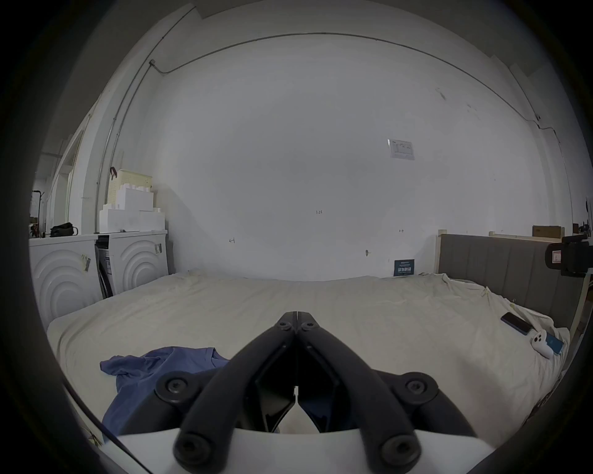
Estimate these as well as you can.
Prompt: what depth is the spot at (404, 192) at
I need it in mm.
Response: about 1112 mm

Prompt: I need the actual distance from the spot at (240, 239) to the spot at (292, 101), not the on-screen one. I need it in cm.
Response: about 120.4 cm

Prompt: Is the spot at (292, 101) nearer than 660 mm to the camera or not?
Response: no

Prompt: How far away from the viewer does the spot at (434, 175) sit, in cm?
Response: about 107.2 cm

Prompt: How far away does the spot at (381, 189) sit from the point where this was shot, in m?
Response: about 1.131 m

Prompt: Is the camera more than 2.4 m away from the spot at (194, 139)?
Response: no

